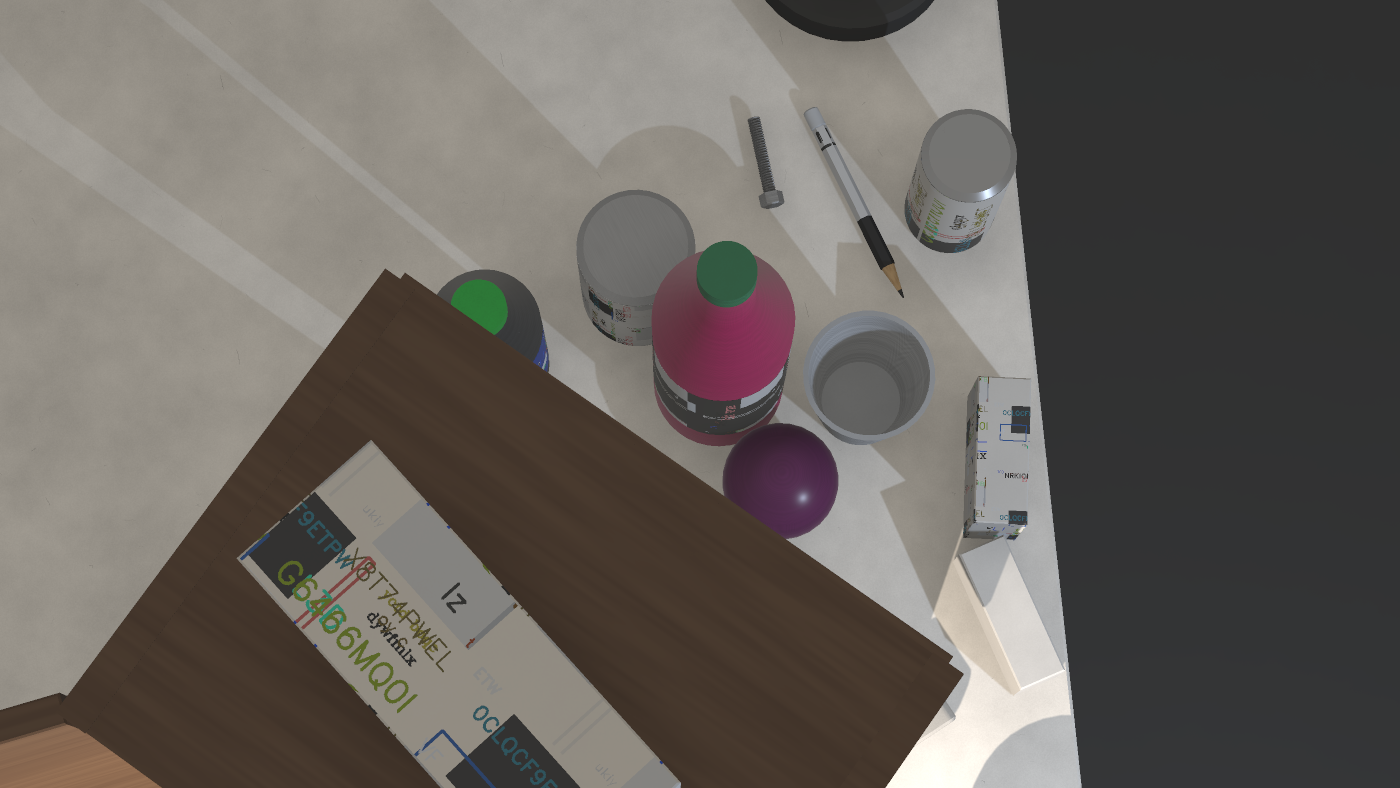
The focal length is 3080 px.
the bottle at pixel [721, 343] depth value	1.6 m
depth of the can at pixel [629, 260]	1.7 m
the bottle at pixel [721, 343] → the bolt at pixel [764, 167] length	0.3 m
